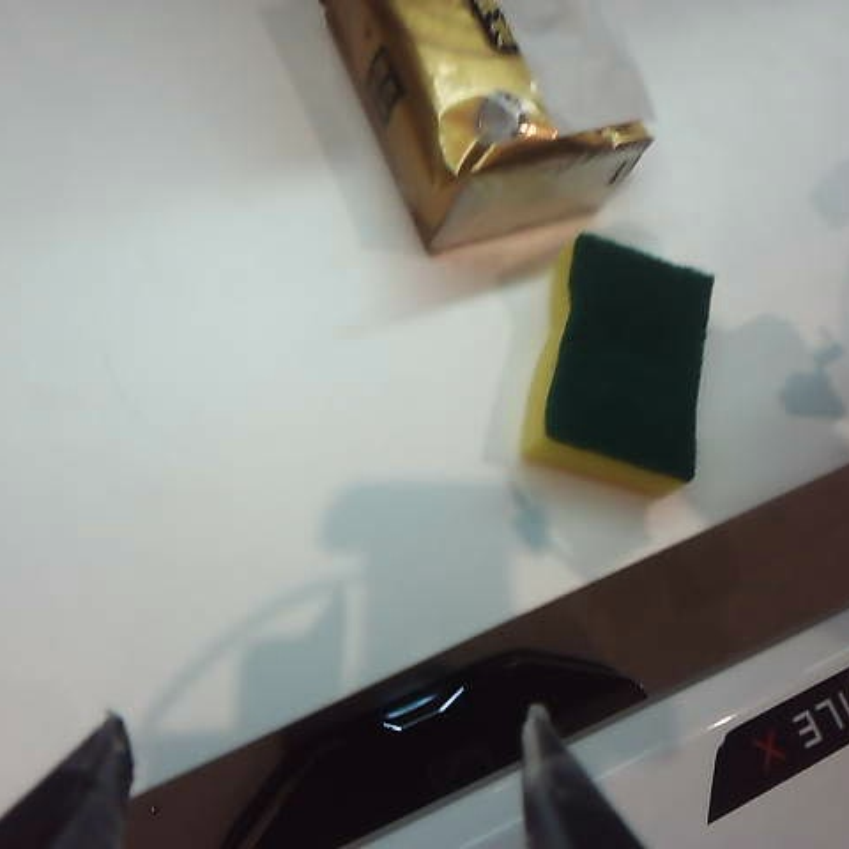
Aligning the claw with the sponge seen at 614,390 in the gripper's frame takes 98 mm to the right and 75 mm down.
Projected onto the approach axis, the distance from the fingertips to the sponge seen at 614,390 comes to 247 mm.
